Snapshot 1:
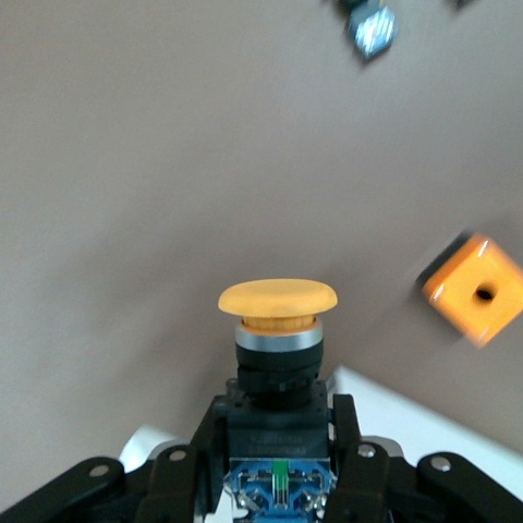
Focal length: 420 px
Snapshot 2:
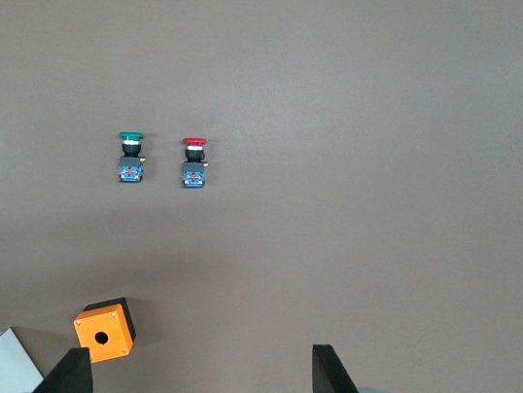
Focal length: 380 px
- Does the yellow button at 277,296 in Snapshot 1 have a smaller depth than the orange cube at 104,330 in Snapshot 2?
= yes
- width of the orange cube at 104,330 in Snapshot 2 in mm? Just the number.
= 86
